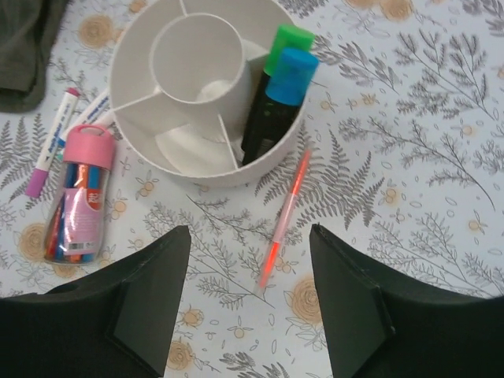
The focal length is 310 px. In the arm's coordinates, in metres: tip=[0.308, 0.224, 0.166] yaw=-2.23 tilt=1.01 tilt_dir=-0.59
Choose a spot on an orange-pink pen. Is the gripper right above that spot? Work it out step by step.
Orange-pink pen: at (286, 216)
Going straight down, the gripper lands at: (268, 233)
Gap right in the picture ≈ 0.016 m
Gap up in the picture ≈ 0.016 m
Picture right, in the arm's axes = (cos(yaw), sin(yaw)) = (cos(-2.23), sin(-2.23)) = (-0.612, -0.790)
Picture up, in the arm's axes = (-sin(yaw), cos(yaw)) = (0.790, -0.612)
Move = gap right * picture right + gap up * picture up = 0.016 * (-0.612, -0.790) + 0.016 * (0.790, -0.612) = (0.003, -0.022) m
Goal = tip + move = (0.308, 0.224) + (0.003, -0.022) = (0.311, 0.202) m
Distance to move = sqrt(0.003^2 + (-0.022)^2) = 0.022 m
Lined up (within 0.02 m)? 0.022 >= 0.02, so no
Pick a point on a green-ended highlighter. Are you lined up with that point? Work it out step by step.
Green-ended highlighter: at (278, 55)
Going straight down, the gripper lands at: (268, 233)
Gap right in the picture ≈ 0.014 m
Gap up in the picture ≈ 0.118 m
Picture right, in the arm's axes = (cos(yaw), sin(yaw)) = (cos(-2.23), sin(-2.23)) = (-0.612, -0.790)
Picture up, in the arm's axes = (-sin(yaw), cos(yaw)) = (0.790, -0.612)
Move = gap right * picture right + gap up * picture up = 0.014 * (-0.612, -0.790) + 0.118 * (0.790, -0.612) = (0.085, -0.083) m
Goal = tip + move = (0.308, 0.224) + (0.085, -0.083) = (0.393, 0.141) m
Distance to move = sqrt(0.085^2 + (-0.083)^2) = 0.119 m
Lined up (within 0.02 m)? 0.119 >= 0.02, so no
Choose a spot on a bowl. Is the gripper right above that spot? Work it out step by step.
Bowl: at (197, 169)
Going straight down, the gripper lands at: (268, 233)
Gap right in the picture ≈ -0.065 m
Gap up in the picture ≈ 0.058 m
Picture right, in the arm's axes = (cos(yaw), sin(yaw)) = (cos(-2.23), sin(-2.23)) = (-0.612, -0.790)
Picture up, in the arm's axes = (-sin(yaw), cos(yaw)) = (0.790, -0.612)
Move = gap right * picture right + gap up * picture up = -0.065 * (-0.612, -0.790) + 0.058 * (0.790, -0.612) = (0.086, 0.016) m
Goal = tip + move = (0.308, 0.224) + (0.086, 0.016) = (0.394, 0.240) m
Distance to move = sqrt(0.086^2 + 0.016^2) = 0.087 m
Lined up (within 0.02 m)? 0.087 >= 0.02, so no
